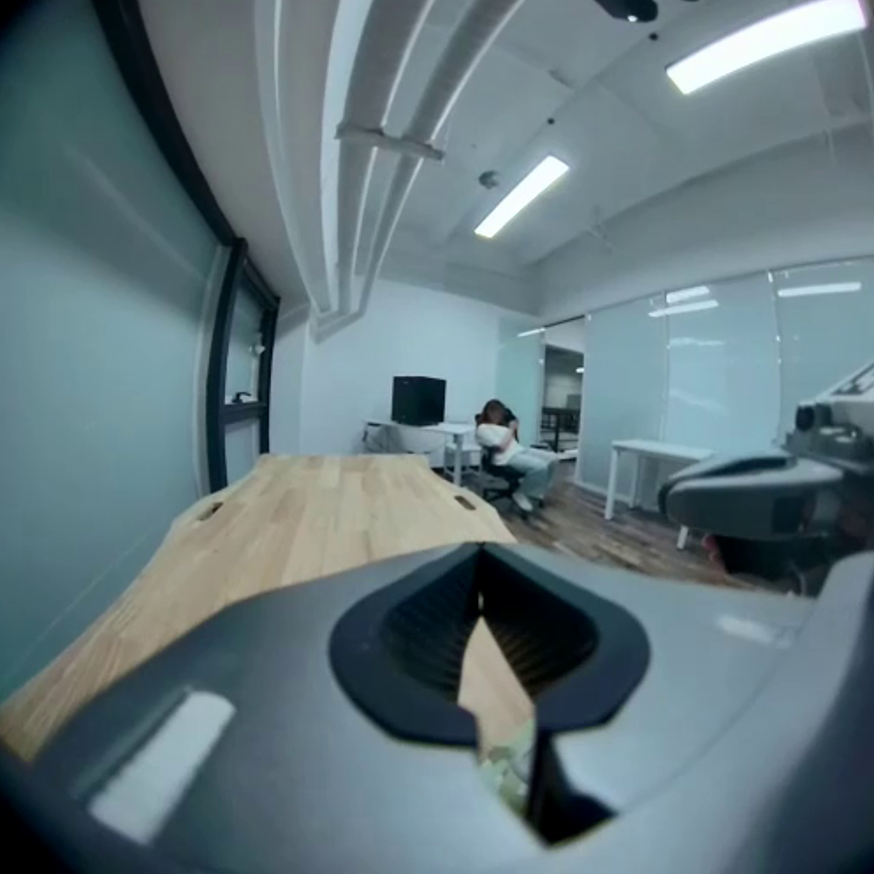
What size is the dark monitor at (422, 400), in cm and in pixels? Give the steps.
True size ≈ 54.7 cm
Opposite edges: (393, 399), (444, 402)
Size in pixels = √((444 - 393)² + (402 - 399)²) = 51 px
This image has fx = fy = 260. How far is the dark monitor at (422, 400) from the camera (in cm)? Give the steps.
Depth = focal length · true size / size in pixels = 260 · 54.7 / 51 = 278.9 cm
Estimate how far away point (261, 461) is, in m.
0.932
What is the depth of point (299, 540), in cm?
44.7
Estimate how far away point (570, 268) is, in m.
3.833
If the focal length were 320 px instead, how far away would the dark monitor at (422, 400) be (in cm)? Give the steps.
Depth = focal length · true size / size in pixels = 320 · 54.7 / 51 = 343.2 cm
